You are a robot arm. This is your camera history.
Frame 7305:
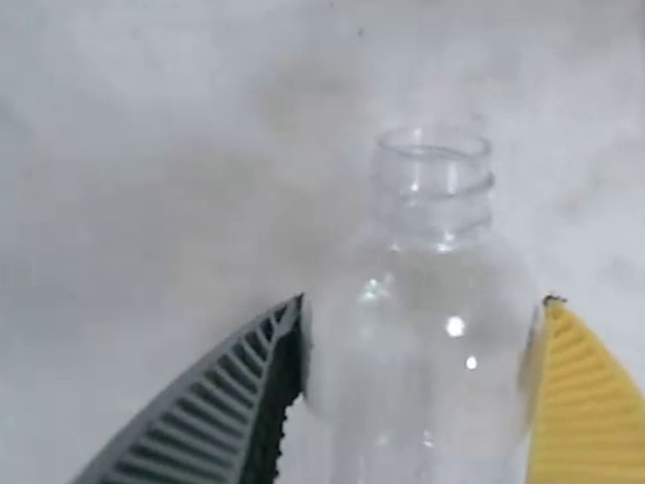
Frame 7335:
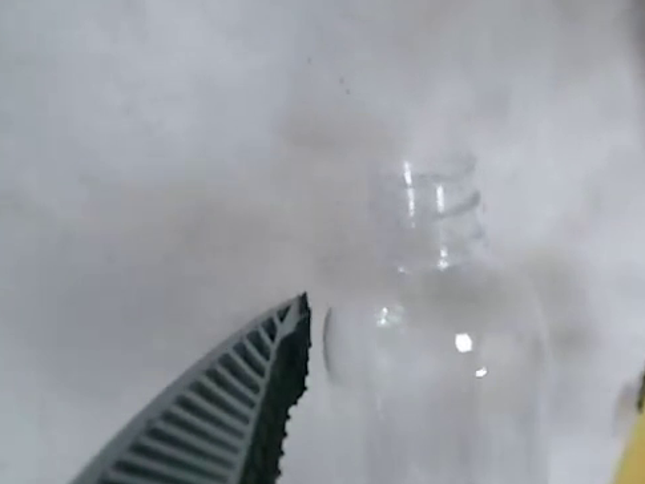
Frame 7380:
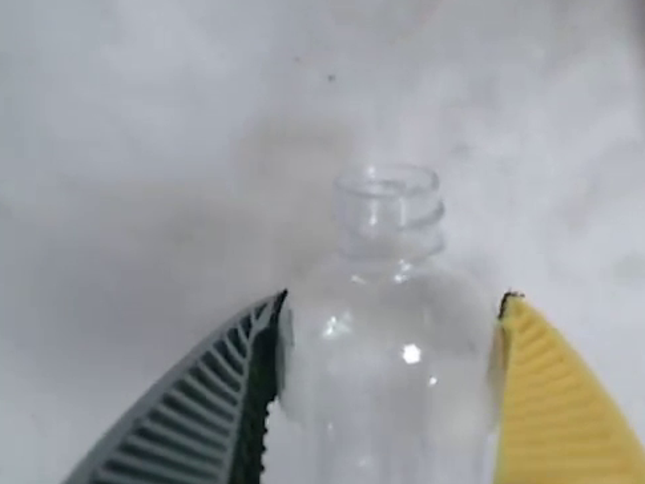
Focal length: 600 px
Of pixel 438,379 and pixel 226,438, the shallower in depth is pixel 226,438.
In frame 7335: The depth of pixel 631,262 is 12.9 centimeters.
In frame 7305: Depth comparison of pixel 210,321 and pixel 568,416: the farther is pixel 210,321.
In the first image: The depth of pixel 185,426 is 9.2 centimeters.
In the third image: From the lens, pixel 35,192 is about 13.4 centimeters away.
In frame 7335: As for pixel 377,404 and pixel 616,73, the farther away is pixel 377,404.
